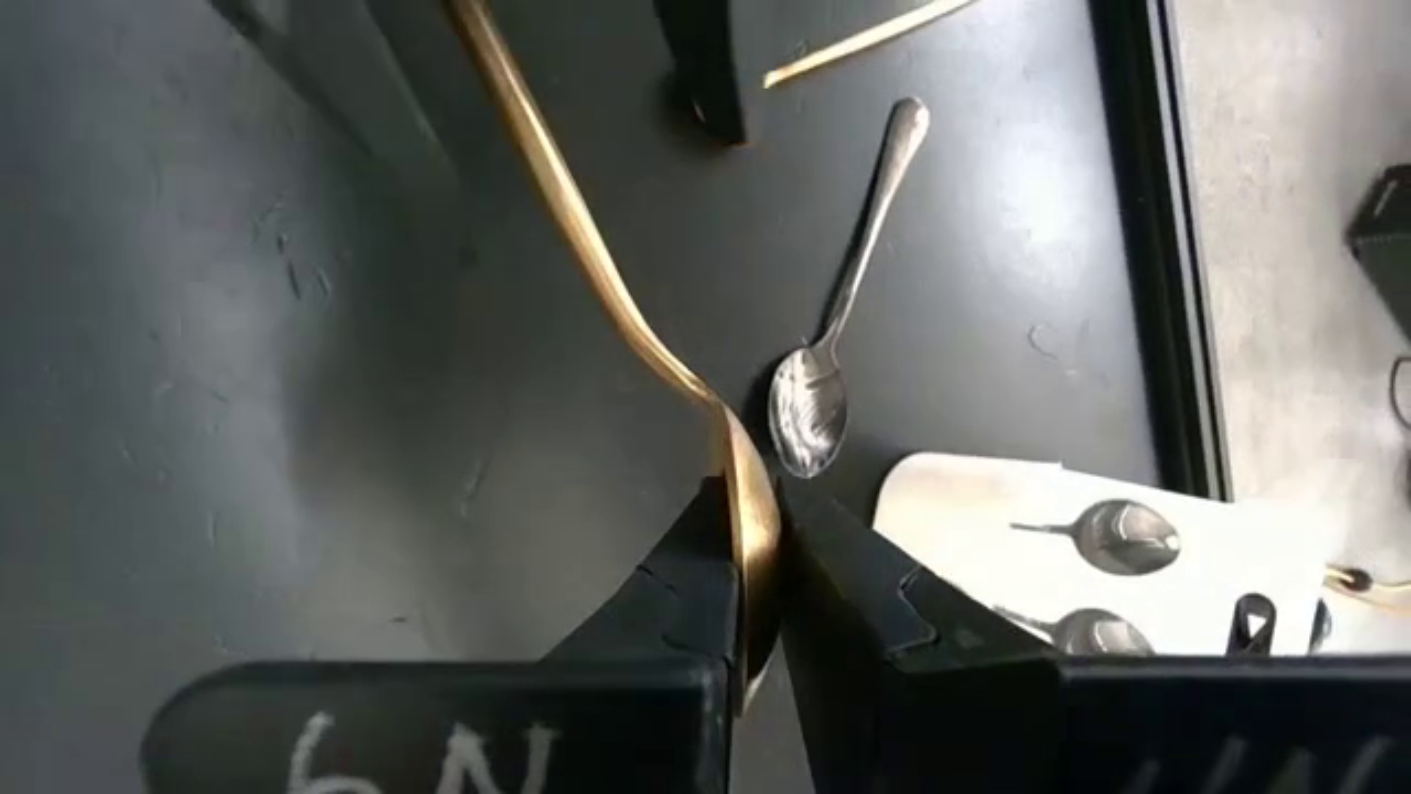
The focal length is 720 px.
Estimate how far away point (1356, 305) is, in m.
1.906
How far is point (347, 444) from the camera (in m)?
0.241
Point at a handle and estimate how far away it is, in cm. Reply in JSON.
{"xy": [909, 124], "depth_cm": 31.6}
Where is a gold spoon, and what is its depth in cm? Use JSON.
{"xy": [746, 475], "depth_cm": 9.1}
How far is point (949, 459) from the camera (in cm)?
32.8
